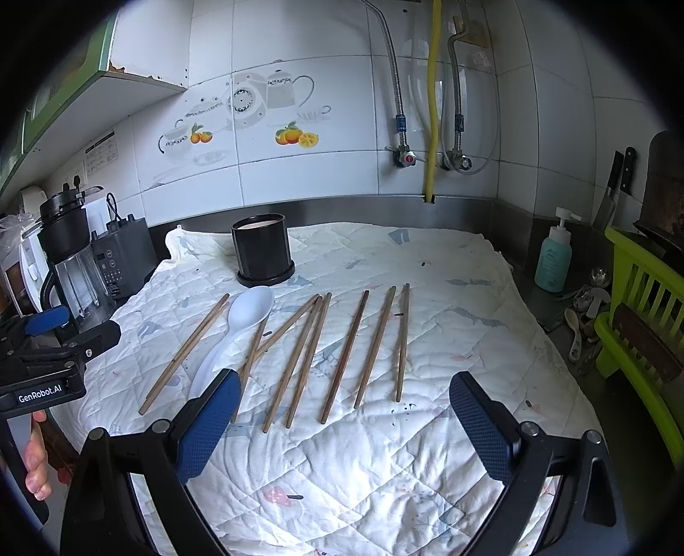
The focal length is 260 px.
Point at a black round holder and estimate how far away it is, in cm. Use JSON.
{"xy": [262, 250], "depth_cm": 43.2}
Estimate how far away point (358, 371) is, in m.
0.275
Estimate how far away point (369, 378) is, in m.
0.261
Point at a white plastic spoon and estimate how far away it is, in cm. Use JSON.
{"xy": [246, 317], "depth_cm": 36.9}
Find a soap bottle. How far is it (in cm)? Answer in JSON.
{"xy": [553, 257], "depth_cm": 37.3}
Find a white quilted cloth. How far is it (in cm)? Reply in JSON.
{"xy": [449, 300], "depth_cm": 38.3}
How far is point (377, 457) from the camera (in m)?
0.190
